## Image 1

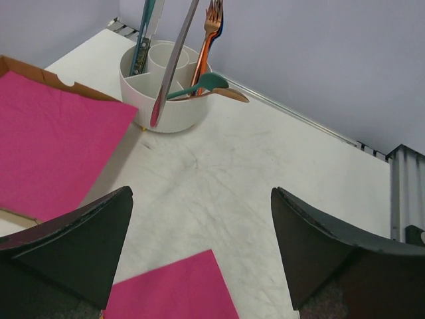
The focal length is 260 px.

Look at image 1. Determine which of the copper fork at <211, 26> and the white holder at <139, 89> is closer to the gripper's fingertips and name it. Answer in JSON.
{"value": "white holder"}

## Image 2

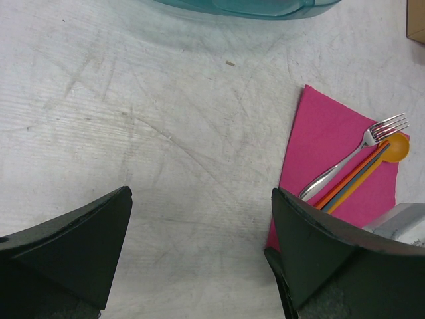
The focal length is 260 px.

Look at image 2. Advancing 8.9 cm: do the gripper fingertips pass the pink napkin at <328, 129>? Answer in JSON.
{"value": false}

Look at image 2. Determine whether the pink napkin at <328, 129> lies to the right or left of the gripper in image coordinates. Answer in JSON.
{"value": "right"}

